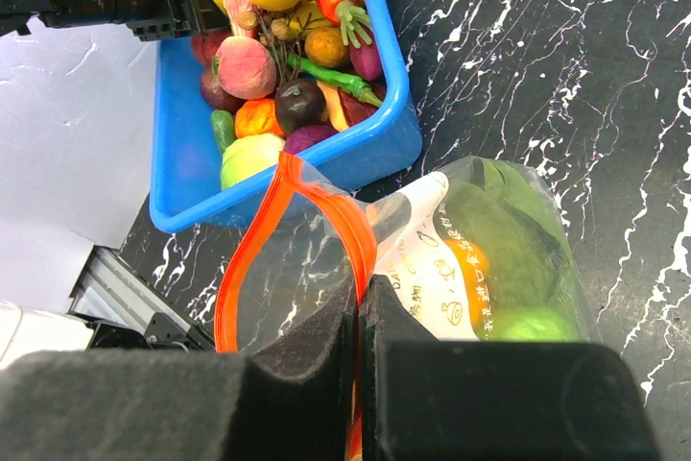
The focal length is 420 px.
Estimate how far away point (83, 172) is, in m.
0.639
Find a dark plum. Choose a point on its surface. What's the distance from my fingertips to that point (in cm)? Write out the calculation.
Where the fingertips would meet: at (362, 282), depth ≈ 14.9 cm
Dark plum: at (298, 101), depth ≈ 44.9 cm
Forward = object depth − fingertip depth = 44.9 − 14.9 = 30.0 cm
Right of the fingertips ≈ -8.5 cm
Down from the fingertips ≈ -16.1 cm
Total distance = √(forward² + right² + down²) = √(30.0² + (-8.5)² + (-16.1)²) = 35.1 cm
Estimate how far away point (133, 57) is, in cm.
63.2
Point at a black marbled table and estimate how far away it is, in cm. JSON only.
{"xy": [669, 144], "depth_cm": 34.3}
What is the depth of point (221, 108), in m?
0.543
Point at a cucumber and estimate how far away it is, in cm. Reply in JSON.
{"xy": [223, 128], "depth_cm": 52.4}
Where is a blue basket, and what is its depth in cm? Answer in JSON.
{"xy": [184, 163], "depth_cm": 48.1}
